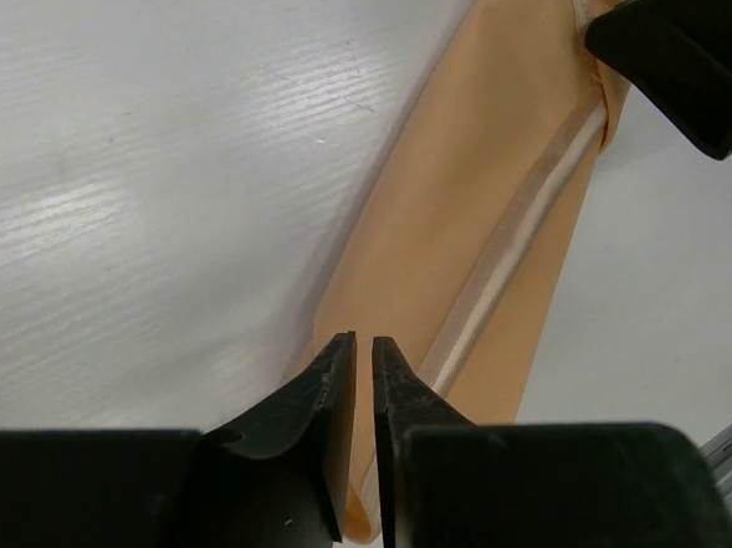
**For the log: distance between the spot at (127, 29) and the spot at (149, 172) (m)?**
0.049 metres

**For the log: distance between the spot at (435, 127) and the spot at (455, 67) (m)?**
0.027 metres

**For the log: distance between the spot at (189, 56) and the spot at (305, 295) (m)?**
0.101 metres

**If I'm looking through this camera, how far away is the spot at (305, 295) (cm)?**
21.1 centimetres

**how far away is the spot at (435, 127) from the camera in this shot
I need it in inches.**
8.1 inches

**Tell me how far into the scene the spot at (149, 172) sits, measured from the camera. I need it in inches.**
7.2 inches

